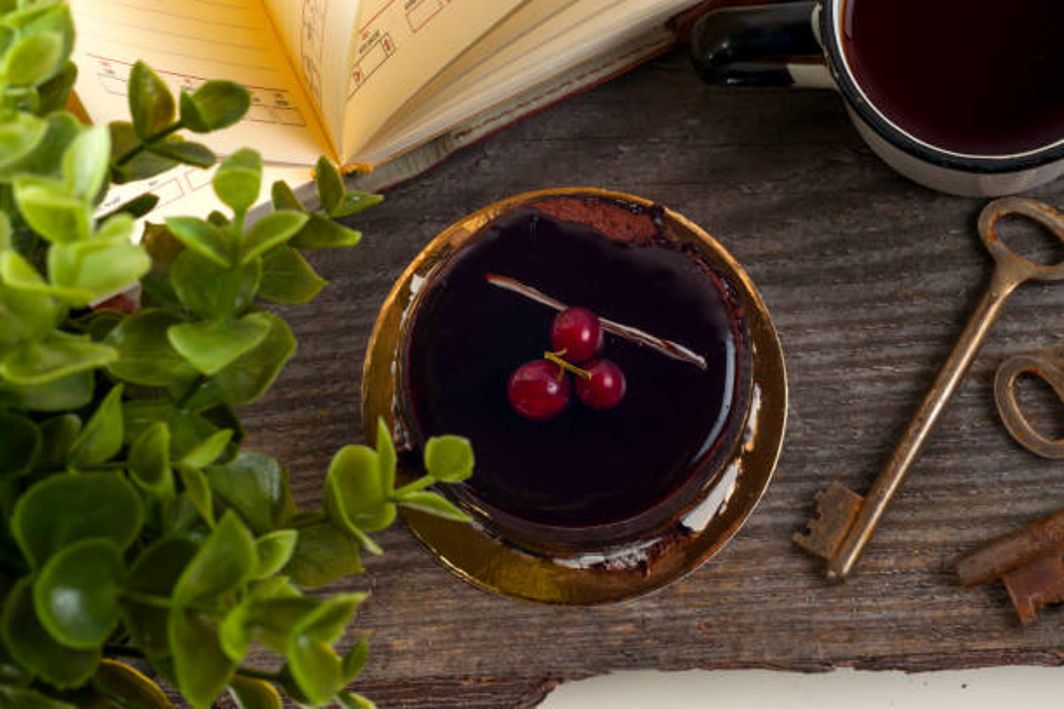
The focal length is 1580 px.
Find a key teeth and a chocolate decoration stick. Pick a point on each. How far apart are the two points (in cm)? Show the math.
Key teeth: at (830, 522), depth ≈ 39.7 cm
Chocolate decoration stick: at (605, 324), depth ≈ 37.6 cm
Gap across the image ≈ 7.6 cm
Depth gap = 39.7 − 37.6 = 2.1 cm
Straight-line distance = √(gap across the image² + depth gap²) = √(7.6² + 2.1²) = 7.9 cm
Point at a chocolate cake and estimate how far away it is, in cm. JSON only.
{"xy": [581, 442], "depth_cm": 37.3}
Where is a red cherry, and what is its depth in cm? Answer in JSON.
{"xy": [538, 390], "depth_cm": 36.8}
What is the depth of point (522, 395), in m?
0.37
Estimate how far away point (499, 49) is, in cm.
39.1
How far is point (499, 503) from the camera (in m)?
0.37
